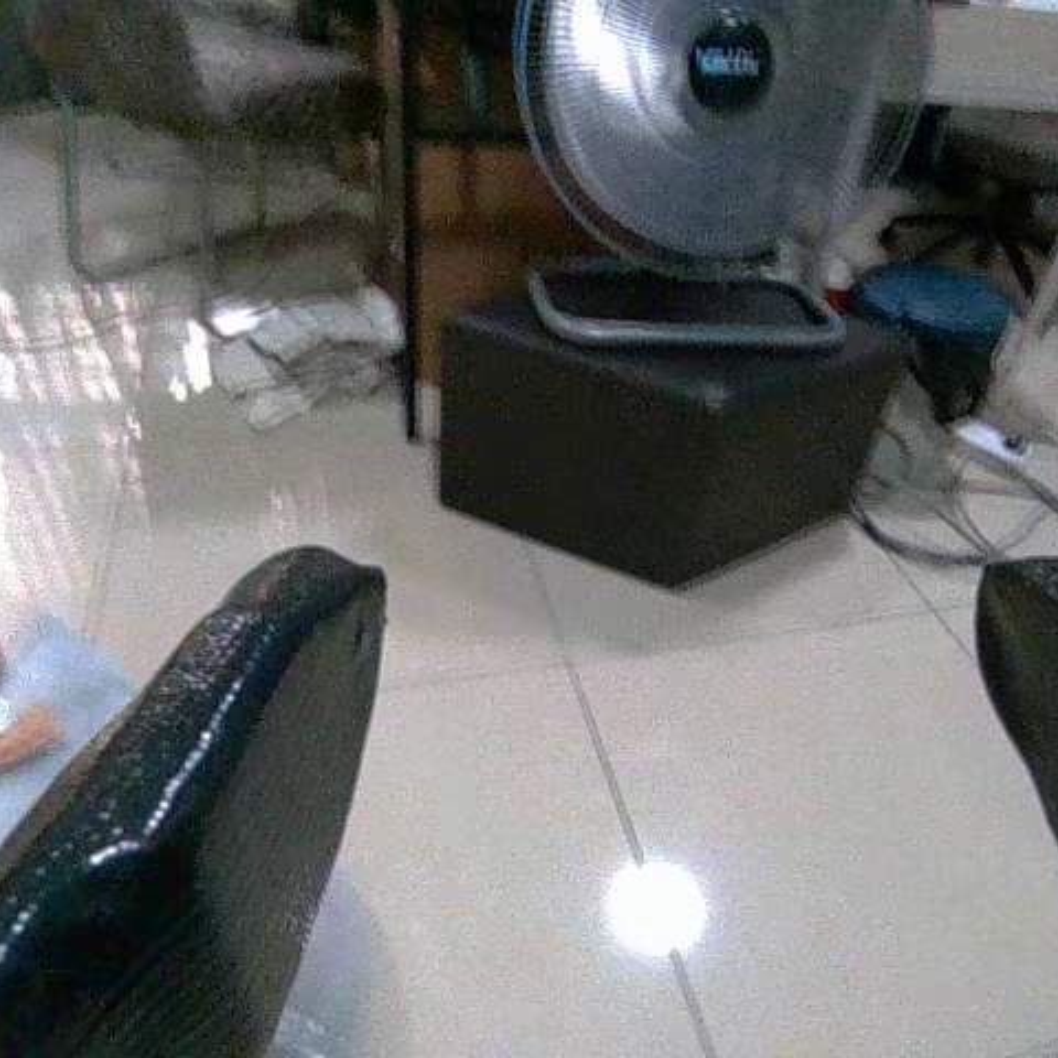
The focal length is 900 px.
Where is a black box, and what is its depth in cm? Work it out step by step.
Position in the image: (657, 463)
Edges: (659, 582), (676, 349)
Span in pixels = sqrt((676 - 659)**2 + (582 - 349)**2) = 234 px
True span ~ 29.5 cm
Distance from the camera = focal length * true span / span in pixels = 900 * 29.5 / 234 = 113.5 cm
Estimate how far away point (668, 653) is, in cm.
107.0
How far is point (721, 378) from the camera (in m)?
1.02
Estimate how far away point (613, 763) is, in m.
0.95
